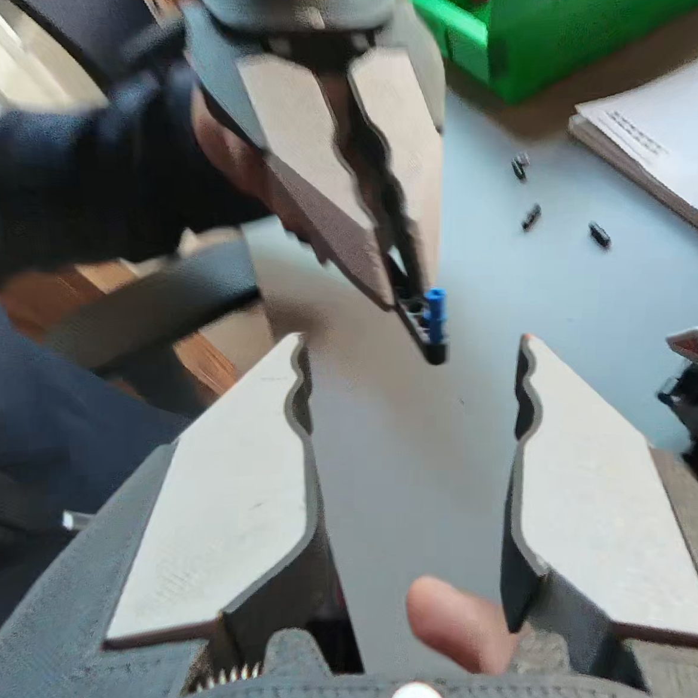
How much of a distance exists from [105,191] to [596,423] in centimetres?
33.3

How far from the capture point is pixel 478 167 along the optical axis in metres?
0.331

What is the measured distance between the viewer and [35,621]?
0.066 metres

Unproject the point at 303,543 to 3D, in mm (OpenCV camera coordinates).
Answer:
(-6, 29, 72)

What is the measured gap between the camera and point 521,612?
0.227ft

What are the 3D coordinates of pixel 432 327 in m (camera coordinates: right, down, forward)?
(0.025, -0.006, 0.135)

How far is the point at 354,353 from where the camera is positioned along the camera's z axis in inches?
10.86

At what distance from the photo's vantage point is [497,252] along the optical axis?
279 mm

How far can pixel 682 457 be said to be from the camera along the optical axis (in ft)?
0.563

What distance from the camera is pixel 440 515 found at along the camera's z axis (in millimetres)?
200

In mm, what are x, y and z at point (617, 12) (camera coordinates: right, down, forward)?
(189, -231, 327)

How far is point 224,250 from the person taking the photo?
44.9 centimetres

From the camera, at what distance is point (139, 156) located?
12.44 inches
